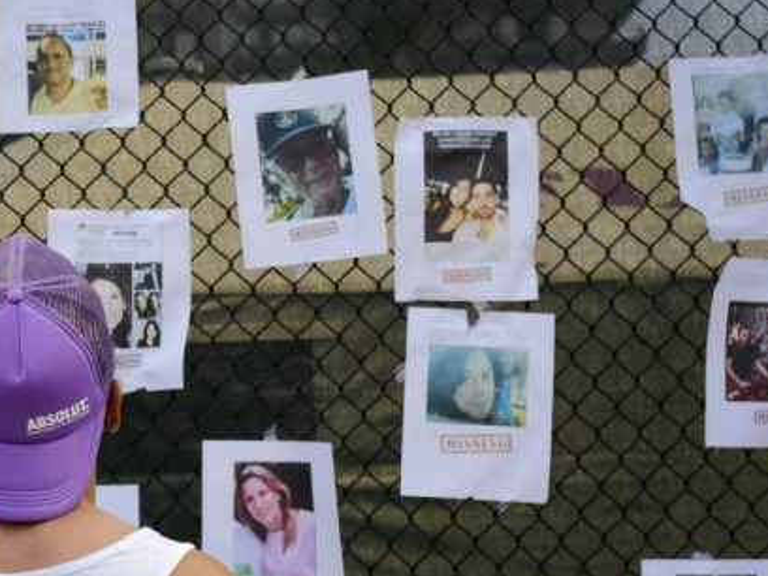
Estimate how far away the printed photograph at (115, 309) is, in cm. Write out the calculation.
Endpoints: (118, 263), (117, 348)
Real span ≈ 14.8 cm
Span in the image = √((118 − 117)² + (348 − 263)²) = 85 px
Focal length ≈ 1380 px
Depth = focal length × real span ÷ span in the image = 1380 × 14.8 ÷ 85 = 240.3 cm
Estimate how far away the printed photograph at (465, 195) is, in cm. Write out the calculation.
Endpoints: (463, 128), (463, 261)
Real span ≈ 22.9 cm
Span in the image = 261 − 128 = 133 px
Depth = focal length × real span ÷ span in the image = 1380 × 22.9 ÷ 133 = 237.6 cm
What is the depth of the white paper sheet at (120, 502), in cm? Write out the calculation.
Endpoints: (96, 502), (140, 502)
Real span ≈ 7.8 cm
Span in the image = 140 − 96 = 44 px
Depth = focal length × real span ÷ span in the image = 1380 × 7.8 ÷ 44 = 244.6 cm
